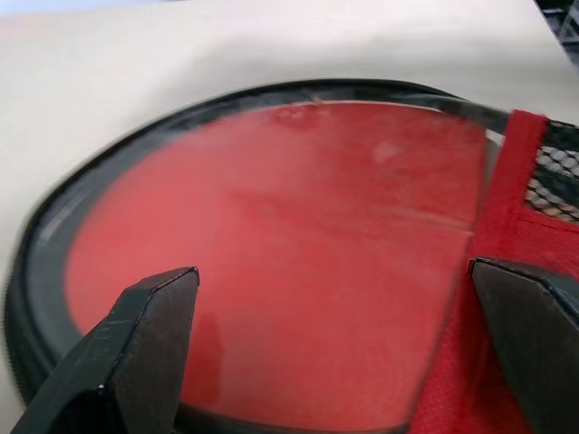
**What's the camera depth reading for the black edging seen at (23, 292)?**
About 12.0 centimetres.

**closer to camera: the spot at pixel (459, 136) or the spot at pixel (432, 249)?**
The spot at pixel (432, 249).

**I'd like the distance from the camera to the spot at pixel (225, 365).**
About 9.9 centimetres.

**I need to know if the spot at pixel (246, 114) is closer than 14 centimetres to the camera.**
No.

